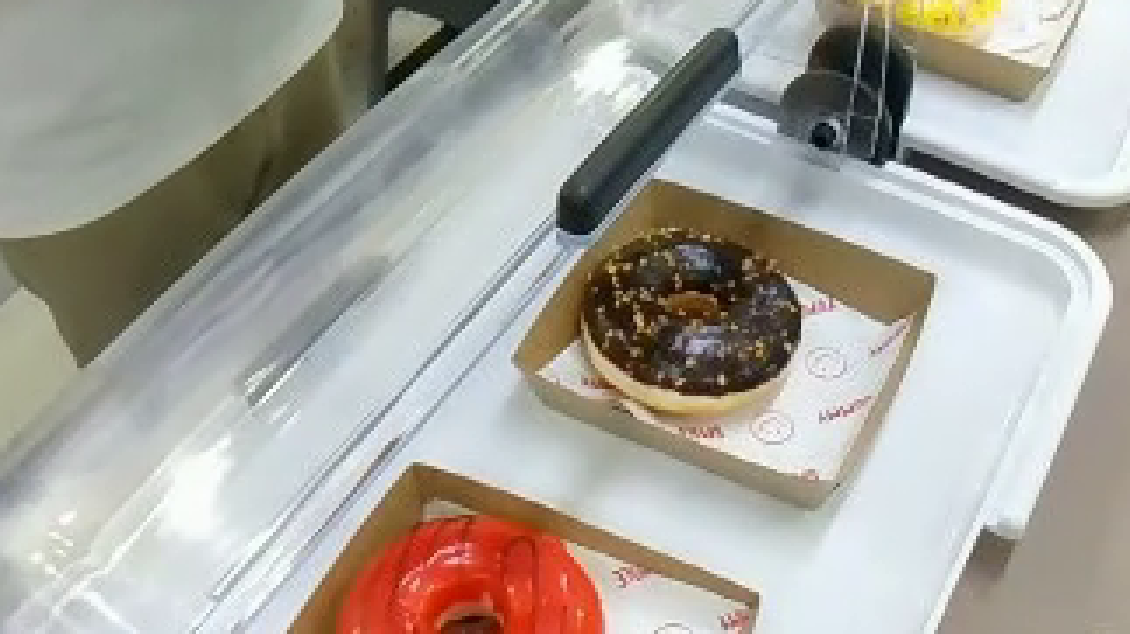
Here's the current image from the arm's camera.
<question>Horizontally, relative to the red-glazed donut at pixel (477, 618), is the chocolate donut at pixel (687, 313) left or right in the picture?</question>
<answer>right</answer>
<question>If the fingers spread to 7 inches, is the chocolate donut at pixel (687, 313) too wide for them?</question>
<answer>no</answer>
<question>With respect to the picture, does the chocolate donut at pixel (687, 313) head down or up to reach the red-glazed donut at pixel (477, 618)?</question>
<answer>down</answer>
